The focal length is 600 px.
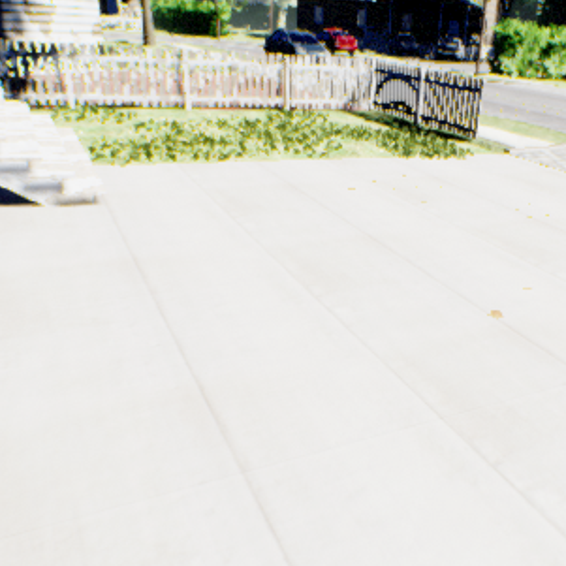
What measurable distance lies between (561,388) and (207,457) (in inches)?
93.4

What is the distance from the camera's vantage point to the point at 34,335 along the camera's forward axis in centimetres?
465

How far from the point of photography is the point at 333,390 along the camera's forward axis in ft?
12.7

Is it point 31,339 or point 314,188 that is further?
point 314,188

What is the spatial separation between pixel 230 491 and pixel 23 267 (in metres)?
3.66

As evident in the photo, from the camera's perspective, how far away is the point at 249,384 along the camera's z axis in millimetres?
3967

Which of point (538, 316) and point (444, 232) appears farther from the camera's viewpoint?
point (444, 232)

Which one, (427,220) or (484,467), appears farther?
(427,220)

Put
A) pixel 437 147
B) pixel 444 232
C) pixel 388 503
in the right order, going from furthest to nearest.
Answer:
pixel 437 147, pixel 444 232, pixel 388 503

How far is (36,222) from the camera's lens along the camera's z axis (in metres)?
7.12

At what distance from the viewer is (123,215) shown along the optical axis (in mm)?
7453

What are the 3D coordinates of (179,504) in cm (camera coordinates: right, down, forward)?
(-48, 108, 295)

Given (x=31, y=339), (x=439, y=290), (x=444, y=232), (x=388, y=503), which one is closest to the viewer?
(x=388, y=503)

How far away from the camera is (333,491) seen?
2.98 m

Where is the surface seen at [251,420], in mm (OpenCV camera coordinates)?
(-166, 825, 3591)

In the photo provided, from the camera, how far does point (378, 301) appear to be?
5.19 meters

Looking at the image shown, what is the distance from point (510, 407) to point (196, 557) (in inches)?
83.8

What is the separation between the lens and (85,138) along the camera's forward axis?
1180 centimetres

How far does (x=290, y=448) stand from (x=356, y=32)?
69.2m

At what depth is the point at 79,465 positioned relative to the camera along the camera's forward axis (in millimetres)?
3267

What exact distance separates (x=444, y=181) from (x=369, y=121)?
6.46m

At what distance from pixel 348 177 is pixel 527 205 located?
9.19 feet

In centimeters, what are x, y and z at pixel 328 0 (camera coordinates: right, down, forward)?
(547, -2924, 6709)
